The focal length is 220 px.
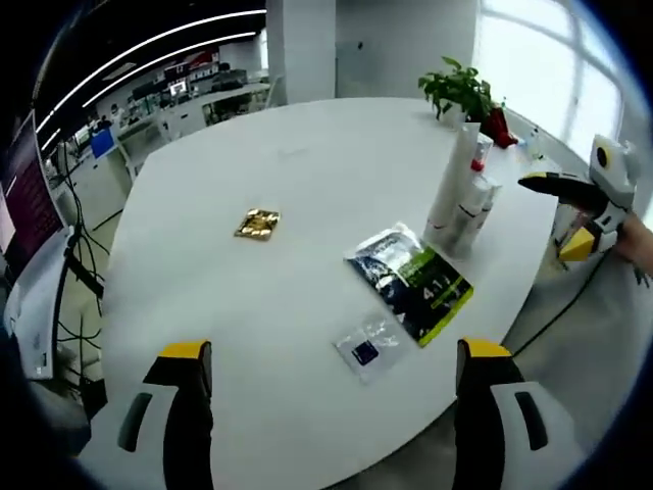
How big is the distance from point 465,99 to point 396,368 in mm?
991

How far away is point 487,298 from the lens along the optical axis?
242 mm

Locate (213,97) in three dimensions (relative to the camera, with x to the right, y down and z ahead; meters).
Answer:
(-1.328, -1.658, 1.749)

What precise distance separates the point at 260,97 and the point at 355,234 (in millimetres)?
3070

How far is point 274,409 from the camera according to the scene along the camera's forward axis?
6.51 inches

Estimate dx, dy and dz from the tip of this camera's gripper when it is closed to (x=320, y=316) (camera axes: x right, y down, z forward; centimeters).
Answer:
(-1.0, 3.2, 11.3)

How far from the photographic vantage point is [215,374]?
0.603ft

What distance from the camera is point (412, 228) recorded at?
0.33 metres

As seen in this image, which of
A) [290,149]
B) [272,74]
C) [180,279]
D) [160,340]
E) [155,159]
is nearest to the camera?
[160,340]

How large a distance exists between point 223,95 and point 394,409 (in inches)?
105.77

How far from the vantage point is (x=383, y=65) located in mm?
2133

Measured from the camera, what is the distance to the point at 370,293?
0.844ft

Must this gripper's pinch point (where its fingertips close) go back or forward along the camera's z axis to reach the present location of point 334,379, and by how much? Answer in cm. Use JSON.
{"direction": "forward", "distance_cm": 6.6}

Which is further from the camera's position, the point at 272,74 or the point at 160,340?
the point at 272,74

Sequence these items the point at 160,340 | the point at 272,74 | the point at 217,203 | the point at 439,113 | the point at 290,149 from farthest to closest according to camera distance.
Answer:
the point at 272,74
the point at 439,113
the point at 290,149
the point at 217,203
the point at 160,340

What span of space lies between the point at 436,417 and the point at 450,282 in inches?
6.96

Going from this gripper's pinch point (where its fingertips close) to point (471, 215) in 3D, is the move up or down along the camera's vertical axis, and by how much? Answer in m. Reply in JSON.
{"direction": "up", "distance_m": 0.087}

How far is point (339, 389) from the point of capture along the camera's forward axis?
183 millimetres

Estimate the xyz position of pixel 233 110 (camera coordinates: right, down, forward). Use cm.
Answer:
(-142.0, -193.1, 245.2)

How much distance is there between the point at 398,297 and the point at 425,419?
152 mm

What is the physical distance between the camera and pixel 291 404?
0.559ft

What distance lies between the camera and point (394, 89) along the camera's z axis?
226.7cm

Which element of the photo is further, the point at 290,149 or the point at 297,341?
the point at 290,149

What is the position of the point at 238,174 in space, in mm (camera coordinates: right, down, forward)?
(-216, -164, 451)

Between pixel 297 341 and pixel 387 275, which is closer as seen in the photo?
pixel 297 341

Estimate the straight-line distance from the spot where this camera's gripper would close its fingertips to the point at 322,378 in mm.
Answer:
109

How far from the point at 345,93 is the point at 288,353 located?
3740 millimetres
